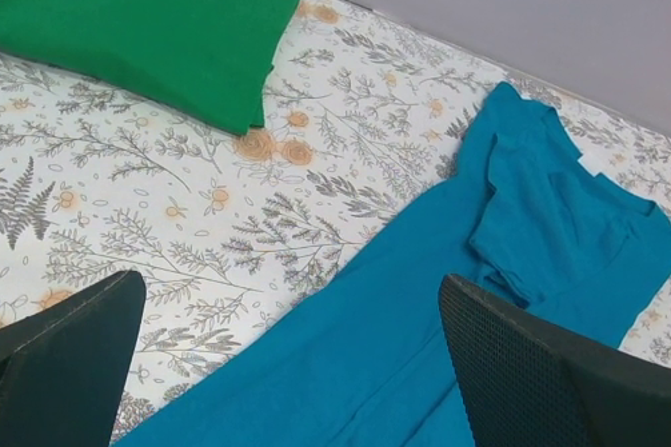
Measured sideways from the fingers, the position of the teal cloth at (x=331, y=431) is 28 millimeters to the right.
Measured from the fingertips, the green t-shirt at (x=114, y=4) is 415 millimeters away.
Depth-wise, along the approach, the teal cloth at (x=331, y=431) lies in front of the fingers by 38 millimeters.
